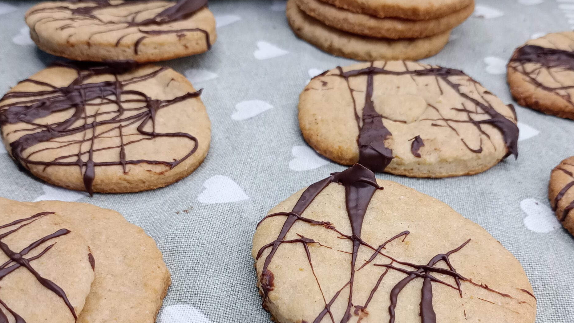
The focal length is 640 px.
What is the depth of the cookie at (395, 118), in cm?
22.7
